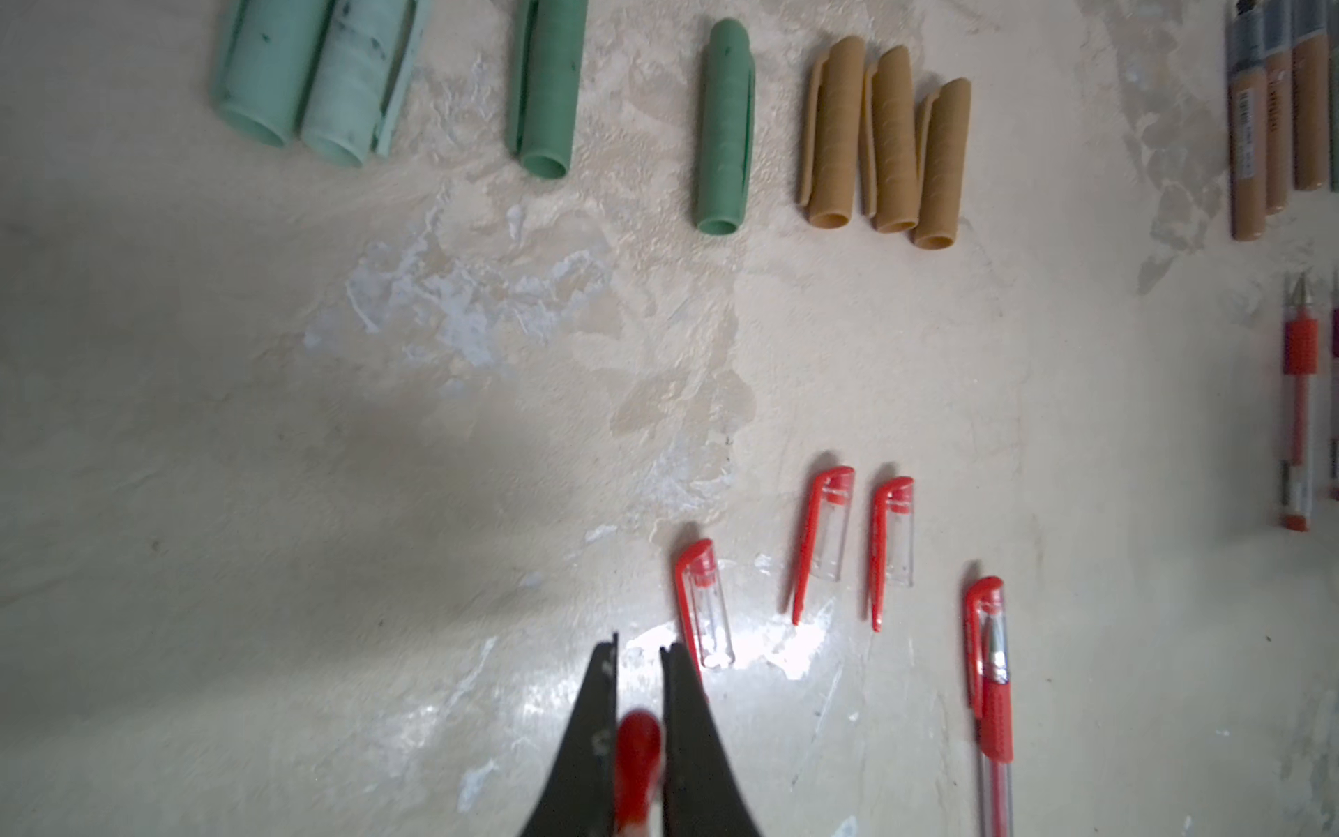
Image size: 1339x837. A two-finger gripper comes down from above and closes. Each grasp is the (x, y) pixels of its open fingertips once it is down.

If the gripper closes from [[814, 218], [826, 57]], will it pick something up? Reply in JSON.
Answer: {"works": false, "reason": "too_narrow"}

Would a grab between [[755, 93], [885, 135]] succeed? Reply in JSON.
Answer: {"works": false, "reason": "blocked"}

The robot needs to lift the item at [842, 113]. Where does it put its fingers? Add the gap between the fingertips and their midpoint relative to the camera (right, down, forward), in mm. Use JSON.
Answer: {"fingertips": [[822, 247], [829, 31]], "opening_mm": 71, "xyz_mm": [64, -86, 163]}

